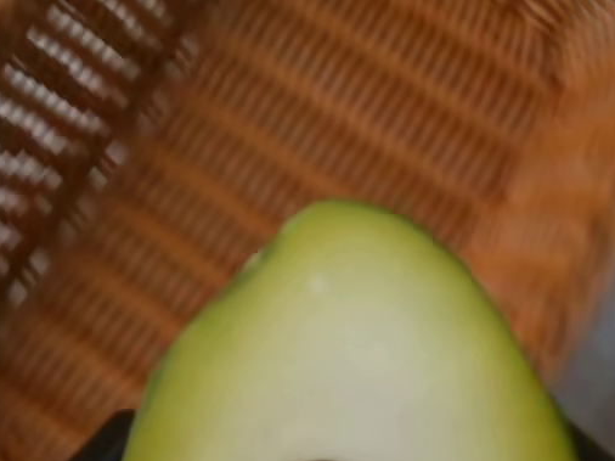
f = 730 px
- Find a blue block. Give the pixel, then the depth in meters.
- not in frame
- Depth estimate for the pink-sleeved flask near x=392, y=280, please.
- not in the image
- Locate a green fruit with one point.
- x=347, y=343
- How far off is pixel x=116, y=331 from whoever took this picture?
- 0.283m
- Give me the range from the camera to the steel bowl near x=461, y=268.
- can't see any steel bowl
